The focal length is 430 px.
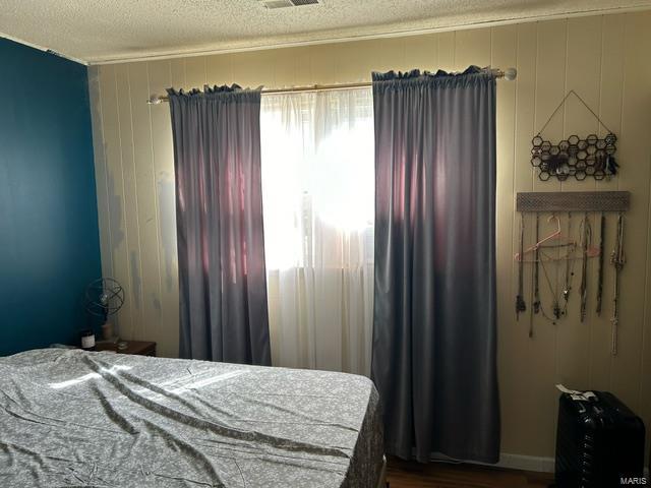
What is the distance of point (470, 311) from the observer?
97.0 inches

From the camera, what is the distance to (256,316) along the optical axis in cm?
275

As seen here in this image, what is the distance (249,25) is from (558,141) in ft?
6.07

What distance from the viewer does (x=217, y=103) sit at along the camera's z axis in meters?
2.69

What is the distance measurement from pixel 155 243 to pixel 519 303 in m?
2.43

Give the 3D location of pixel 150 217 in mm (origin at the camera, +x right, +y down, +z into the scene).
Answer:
(-1244, -191, 3041)

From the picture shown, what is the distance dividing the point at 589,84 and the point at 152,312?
3120 mm

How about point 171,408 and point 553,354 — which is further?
point 553,354

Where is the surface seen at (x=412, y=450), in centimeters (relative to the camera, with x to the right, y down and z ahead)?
(53, 125, 260)

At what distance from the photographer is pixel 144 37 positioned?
8.45 ft

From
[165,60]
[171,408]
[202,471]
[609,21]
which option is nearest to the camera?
[202,471]

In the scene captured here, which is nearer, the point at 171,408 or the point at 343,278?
the point at 171,408

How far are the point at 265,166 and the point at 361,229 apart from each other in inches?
28.7

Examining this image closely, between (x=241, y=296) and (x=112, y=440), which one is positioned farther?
(x=241, y=296)

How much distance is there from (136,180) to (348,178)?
1.54 m

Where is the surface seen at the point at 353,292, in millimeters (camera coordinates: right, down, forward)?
(173, 299, 2654)

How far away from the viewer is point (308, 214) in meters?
2.69

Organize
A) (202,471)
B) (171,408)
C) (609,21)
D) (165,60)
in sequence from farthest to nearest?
(165,60) → (609,21) → (171,408) → (202,471)

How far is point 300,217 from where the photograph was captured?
270 cm

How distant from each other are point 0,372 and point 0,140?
128 cm

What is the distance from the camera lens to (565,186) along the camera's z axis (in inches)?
94.3

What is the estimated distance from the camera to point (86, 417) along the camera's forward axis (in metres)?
1.71

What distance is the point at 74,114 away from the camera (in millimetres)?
2924
